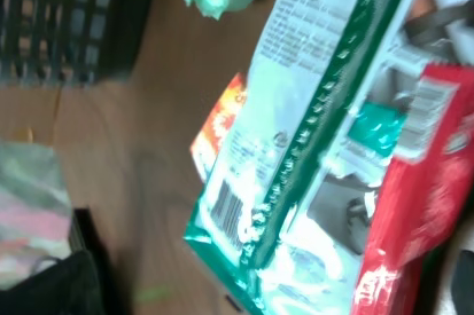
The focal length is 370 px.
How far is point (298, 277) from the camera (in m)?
0.196
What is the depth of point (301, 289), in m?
0.196
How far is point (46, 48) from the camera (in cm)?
39.2
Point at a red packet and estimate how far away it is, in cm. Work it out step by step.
Location: (410, 196)
Edge pixels: (380, 188), (456, 220)
Size in pixels = √((456 − 380)² + (220 − 188)²) = 82 px
Actual size ≈ 3.2 cm
Distance from the camera = focal length × actual size ÷ size in pixels = 370 × 3.2 ÷ 82 = 14.4 cm
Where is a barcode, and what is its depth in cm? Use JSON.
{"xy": [231, 215], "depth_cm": 22.4}
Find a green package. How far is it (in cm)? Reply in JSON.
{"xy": [296, 173], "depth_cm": 19.4}
